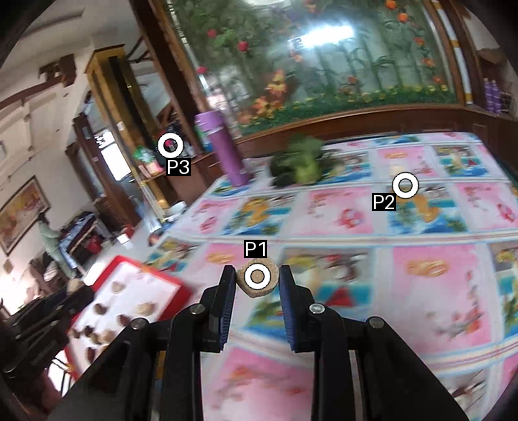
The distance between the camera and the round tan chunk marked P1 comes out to 12 cm.
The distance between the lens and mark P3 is 165 cm.
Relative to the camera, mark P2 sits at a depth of 27 cm.
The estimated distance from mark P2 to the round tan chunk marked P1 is 31 cm.
